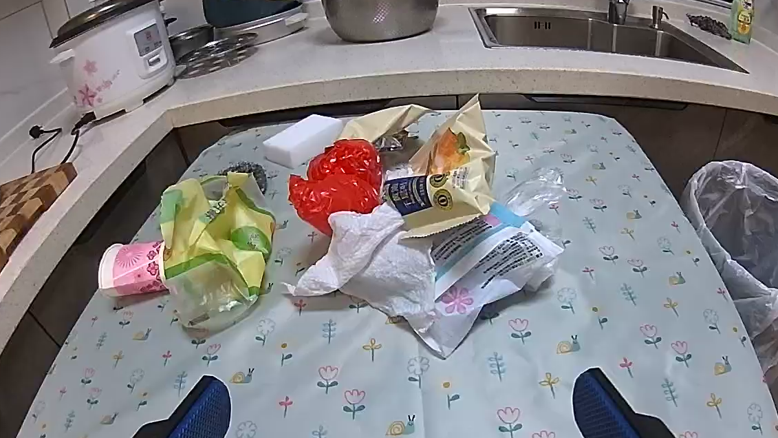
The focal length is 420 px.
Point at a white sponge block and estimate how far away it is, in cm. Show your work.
Location: (307, 138)
Opposite edges: (270, 160), (340, 119)
Apparent span = sqrt((340 - 270)**2 + (160 - 119)**2) = 81 px
Real span ~ 11.4 cm
Depth = focal length * real span / apparent span = 420 * 11.4 / 81 = 59.1 cm
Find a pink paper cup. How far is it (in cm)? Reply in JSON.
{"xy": [131, 268], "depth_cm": 37.1}
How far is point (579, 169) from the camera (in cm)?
46.9
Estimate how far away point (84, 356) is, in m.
0.342
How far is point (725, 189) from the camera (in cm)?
44.4
